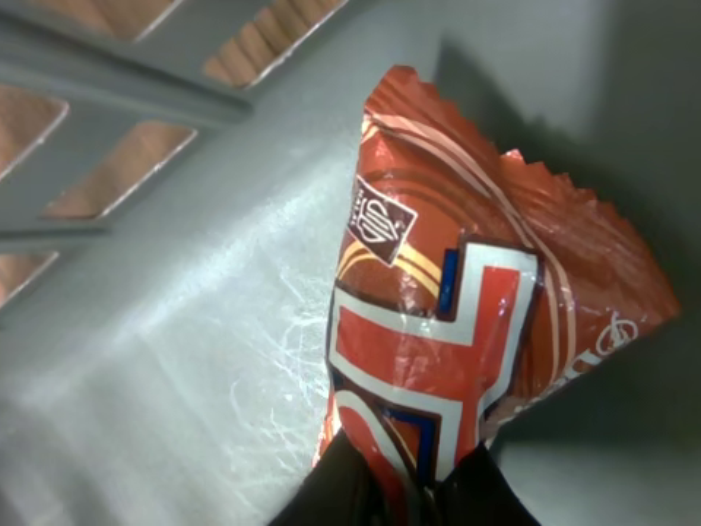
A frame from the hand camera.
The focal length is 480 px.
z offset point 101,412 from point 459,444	7 centimetres
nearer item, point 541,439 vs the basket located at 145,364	point 541,439
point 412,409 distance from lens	7 centimetres
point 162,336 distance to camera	13 centimetres
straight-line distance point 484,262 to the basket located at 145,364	10 centimetres
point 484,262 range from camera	7 centimetres
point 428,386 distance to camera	7 centimetres
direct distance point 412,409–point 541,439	5 centimetres
